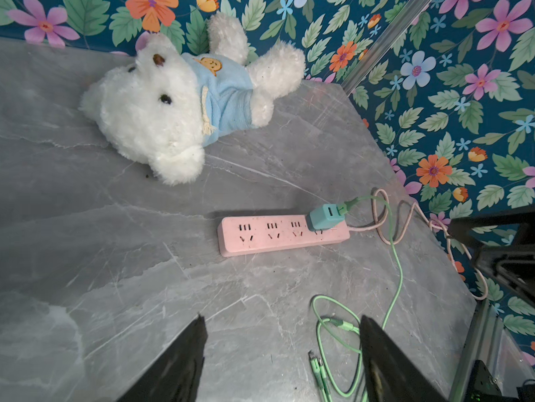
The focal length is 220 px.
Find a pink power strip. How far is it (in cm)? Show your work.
Pixel: (247, 235)
Opposite edges: (281, 215), (285, 249)
Size in pixels = √((285 - 281)² + (249 - 215)²) = 34 px
Real size ≈ 4.7 cm
Depth = focal length · real size / size in pixels = 220 · 4.7 / 34 = 30.4 cm
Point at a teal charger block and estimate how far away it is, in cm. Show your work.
Pixel: (325, 216)
Opposite edges: (308, 226), (338, 211)
Size in pixels = √((338 - 308)² + (226 - 211)²) = 34 px
Real size ≈ 5.1 cm
Depth = focal length · real size / size in pixels = 220 · 5.1 / 34 = 33.0 cm
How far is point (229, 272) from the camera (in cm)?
29.0
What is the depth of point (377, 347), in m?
0.079
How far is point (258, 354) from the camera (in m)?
0.268
